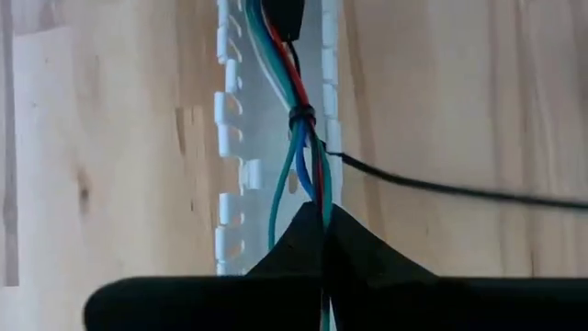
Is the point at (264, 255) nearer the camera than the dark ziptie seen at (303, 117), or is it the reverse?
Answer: the dark ziptie seen at (303, 117)
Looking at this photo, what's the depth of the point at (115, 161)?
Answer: 186 mm
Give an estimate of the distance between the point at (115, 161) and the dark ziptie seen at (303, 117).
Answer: 136 mm
